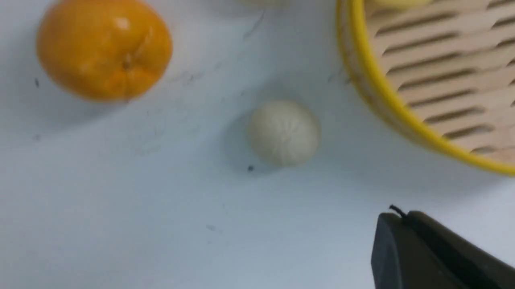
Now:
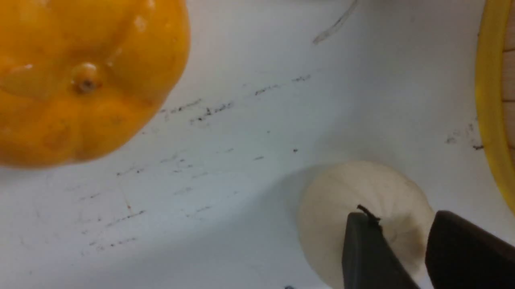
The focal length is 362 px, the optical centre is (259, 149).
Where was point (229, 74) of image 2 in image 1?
[201, 55]
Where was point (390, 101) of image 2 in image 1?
[293, 60]
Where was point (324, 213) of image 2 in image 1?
[254, 123]
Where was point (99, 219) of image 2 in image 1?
[140, 144]
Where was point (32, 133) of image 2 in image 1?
[108, 86]
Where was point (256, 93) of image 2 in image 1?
[217, 64]
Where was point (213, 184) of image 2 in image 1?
[200, 118]
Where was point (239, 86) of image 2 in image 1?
[207, 61]
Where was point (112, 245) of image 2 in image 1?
[149, 158]
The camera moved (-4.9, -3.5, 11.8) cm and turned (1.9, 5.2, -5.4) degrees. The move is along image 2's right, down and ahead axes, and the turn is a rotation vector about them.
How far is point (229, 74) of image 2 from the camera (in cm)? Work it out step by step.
Match in image 1: (201, 55)
Lens distortion: small
Corrected for the turn = (201, 55) rotated by (-1.9, -5.2, 5.4) degrees = (176, 60)
Parallax in x = 176 - 229 = -53 px
Pixels from centre = 176 - 259 = -83 px
Depth = (focal length * move right - pixels from centre * move ahead) / parallax = (362 * (-4.9) - (-83) * 11.8) / (-53) = (-1773.8 - (-979.4)) / (-53) = -794.4 / (-53) = 15.0 cm
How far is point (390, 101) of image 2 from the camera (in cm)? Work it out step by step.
Match in image 1: (293, 60)
Lens distortion: small
Corrected for the turn = (293, 60) rotated by (-1.9, -5.2, 5.4) degrees = (268, 75)
Parallax in x = 268 - 390 = -122 px
Pixels from centre = 268 - 259 = 9 px
Depth = (focal length * move right - pixels from centre * move ahead) / parallax = (362 * (-4.9) - 9 * 11.8) / (-122) = (-1773.8 - 106.2) / (-122) = -1880 / (-122) = 15.4 cm
